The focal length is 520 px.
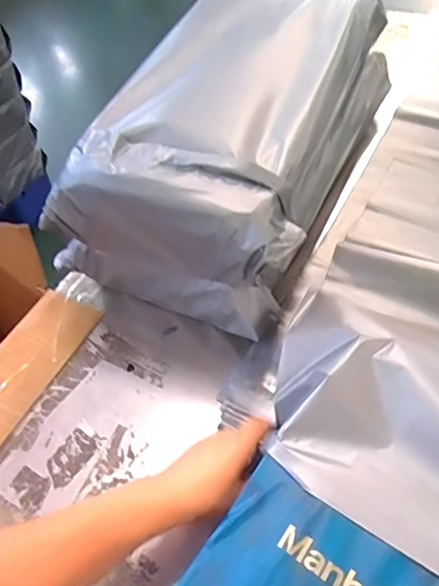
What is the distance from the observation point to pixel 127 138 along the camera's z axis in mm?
536

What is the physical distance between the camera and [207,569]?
38.4 cm

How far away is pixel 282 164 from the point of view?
1.725 feet

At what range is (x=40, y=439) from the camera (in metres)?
0.56

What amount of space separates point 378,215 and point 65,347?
46.3 cm

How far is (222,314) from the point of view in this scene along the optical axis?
60.2 cm

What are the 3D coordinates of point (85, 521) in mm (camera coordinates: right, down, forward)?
(-97, 166, 377)

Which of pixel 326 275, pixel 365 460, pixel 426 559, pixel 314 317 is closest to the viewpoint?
pixel 426 559

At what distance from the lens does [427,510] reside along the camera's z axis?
40.5 centimetres

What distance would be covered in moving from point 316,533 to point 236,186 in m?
0.31

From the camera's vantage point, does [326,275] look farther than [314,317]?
Yes

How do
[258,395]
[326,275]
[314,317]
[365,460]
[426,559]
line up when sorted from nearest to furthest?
[426,559] < [365,460] < [314,317] < [258,395] < [326,275]

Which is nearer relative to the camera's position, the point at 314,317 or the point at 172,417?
the point at 314,317

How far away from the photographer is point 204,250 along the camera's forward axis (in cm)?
52.7

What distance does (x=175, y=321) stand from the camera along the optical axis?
65.8 cm

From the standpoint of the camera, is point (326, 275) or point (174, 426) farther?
point (326, 275)

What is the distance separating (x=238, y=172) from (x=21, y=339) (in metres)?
0.34

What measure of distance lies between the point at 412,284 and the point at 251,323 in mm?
206

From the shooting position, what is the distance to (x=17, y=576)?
341 mm

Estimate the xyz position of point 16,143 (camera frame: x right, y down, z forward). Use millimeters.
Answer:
(-654, -483, 1634)

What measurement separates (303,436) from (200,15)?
61.8cm

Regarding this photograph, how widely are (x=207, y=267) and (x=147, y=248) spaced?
0.254 feet

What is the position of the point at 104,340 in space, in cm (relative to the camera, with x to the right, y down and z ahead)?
(-14.4, 6.0, 64.7)
